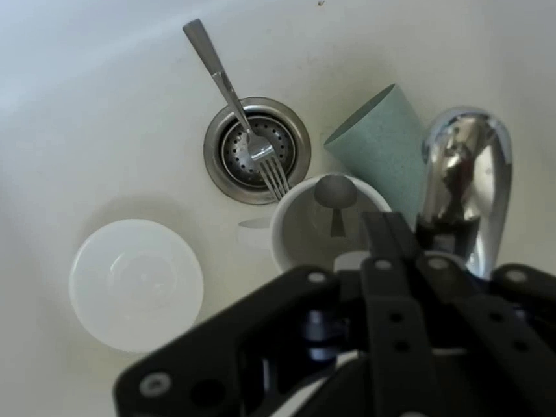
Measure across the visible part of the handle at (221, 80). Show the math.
Physical size ≈ 12.6 cm
Opposite edges: (190, 22), (248, 132)
Apparent size = √((248 - 190)² + (132 - 22)²) = 124 px
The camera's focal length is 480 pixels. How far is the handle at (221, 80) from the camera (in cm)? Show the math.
Distance from the camera = focal length · physical size / apparent size = 480 · 12.6 / 124 = 48.8 cm
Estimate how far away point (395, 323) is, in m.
0.095
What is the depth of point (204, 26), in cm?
48.9
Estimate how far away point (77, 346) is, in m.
0.493
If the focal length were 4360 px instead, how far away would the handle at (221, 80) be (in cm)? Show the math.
Distance from the camera = focal length · physical size / apparent size = 4360 · 12.6 / 124 = 443.0 cm
